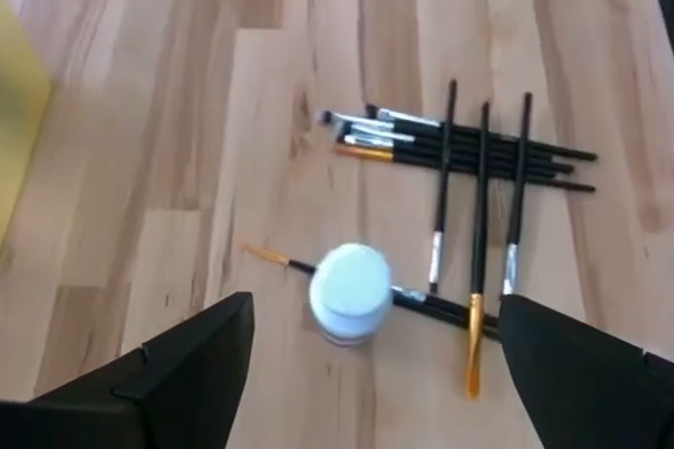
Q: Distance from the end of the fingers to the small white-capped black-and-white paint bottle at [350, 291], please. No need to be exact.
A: 4 centimeters
